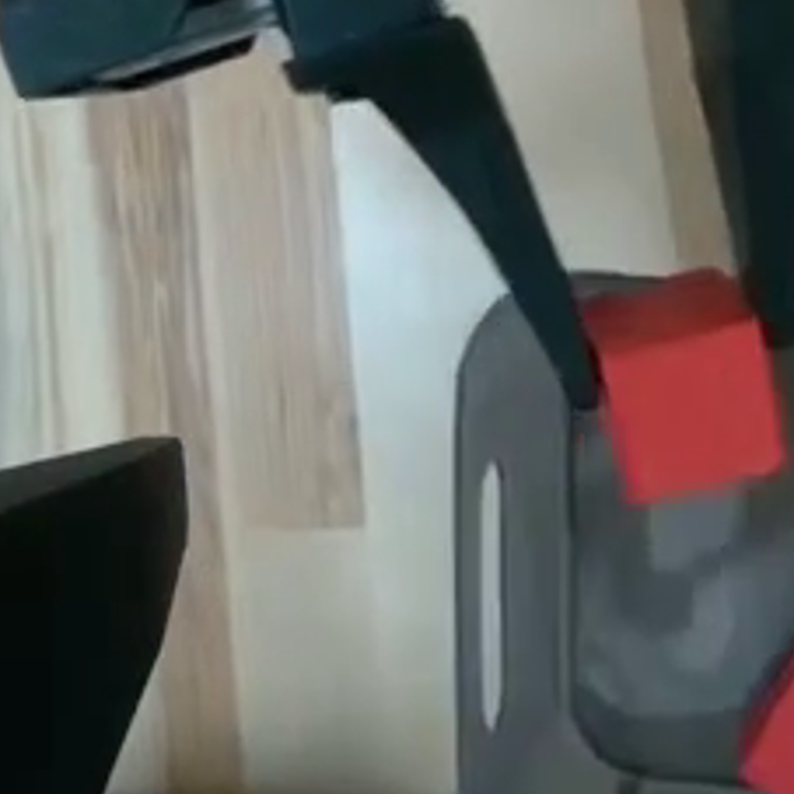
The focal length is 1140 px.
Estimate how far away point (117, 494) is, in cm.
9.2
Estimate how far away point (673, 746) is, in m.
0.290
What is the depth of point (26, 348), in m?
0.343
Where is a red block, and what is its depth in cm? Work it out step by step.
Pixel: (694, 424)
Endpoints: (662, 283), (710, 491)
Span in pixels = √((710 - 662)² + (491 - 283)²) = 213 px
Actual span ≈ 3.8 cm
Depth = focal length × actual span / span in pixels = 1140 × 3.8 / 213 = 20.3 cm
